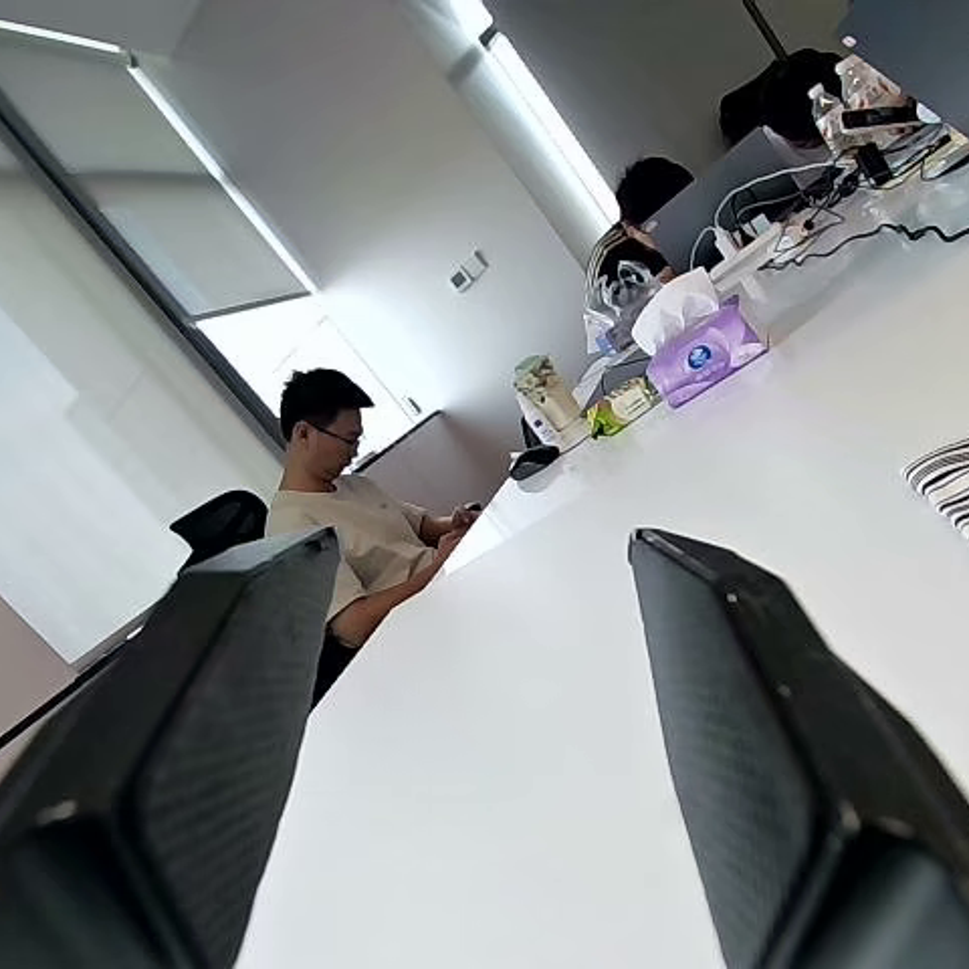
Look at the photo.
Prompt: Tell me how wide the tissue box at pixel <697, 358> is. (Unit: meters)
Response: Probably around 0.071 meters.

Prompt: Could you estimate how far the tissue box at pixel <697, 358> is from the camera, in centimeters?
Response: About 71.2 centimeters from the camera.

